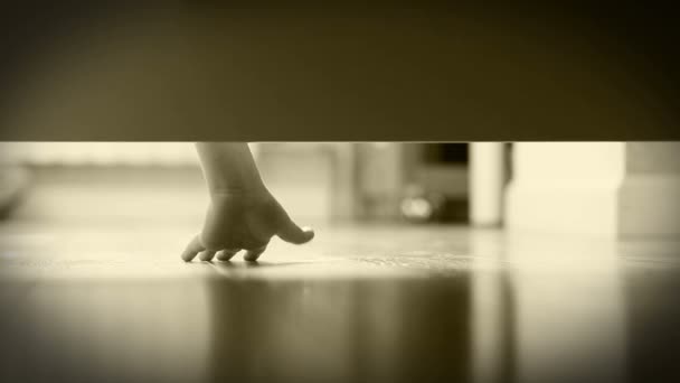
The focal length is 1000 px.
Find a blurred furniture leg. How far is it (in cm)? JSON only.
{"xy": [487, 183], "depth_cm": 156.2}
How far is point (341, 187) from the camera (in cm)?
191.6
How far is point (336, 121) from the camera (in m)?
0.750
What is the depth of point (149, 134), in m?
0.749
